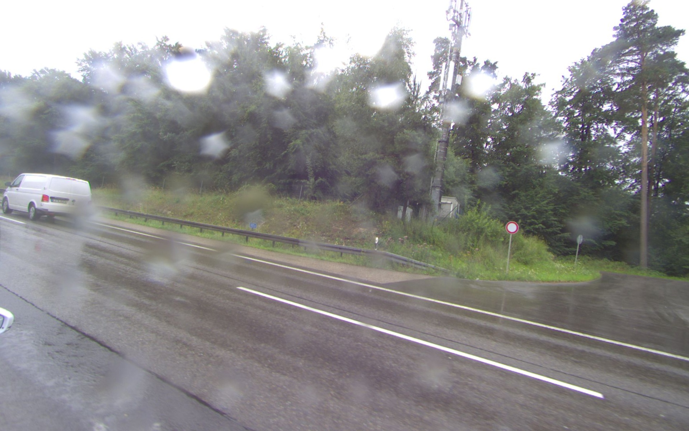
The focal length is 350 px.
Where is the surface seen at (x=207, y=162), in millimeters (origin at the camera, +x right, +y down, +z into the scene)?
(-12658, -5488, 32290)

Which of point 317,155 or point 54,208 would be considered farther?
point 317,155

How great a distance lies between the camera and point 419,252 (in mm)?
16297

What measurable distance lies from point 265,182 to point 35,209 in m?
14.9

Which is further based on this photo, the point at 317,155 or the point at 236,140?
the point at 236,140

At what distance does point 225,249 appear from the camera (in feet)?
46.1

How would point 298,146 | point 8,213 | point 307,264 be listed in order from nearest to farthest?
point 307,264 → point 8,213 → point 298,146

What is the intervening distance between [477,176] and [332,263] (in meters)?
34.4

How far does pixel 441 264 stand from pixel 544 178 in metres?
32.0

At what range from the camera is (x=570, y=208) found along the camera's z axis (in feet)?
138

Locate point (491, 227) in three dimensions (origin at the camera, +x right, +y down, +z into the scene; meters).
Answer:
(8.39, 0.14, 20.50)

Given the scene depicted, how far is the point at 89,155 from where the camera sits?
1880 inches

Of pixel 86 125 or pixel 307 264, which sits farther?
pixel 86 125

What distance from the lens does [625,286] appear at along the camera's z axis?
19538mm

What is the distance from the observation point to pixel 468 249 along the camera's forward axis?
1953cm

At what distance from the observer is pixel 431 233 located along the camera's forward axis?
19412 millimetres

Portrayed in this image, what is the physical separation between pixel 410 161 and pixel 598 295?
988cm

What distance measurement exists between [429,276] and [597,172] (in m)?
40.0

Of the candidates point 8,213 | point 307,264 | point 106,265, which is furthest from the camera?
point 8,213

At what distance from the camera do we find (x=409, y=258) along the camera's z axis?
52.0ft

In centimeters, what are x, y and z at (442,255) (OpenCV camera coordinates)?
(499, 149, 1829)

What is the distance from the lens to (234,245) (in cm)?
1710

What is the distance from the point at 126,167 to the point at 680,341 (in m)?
45.0
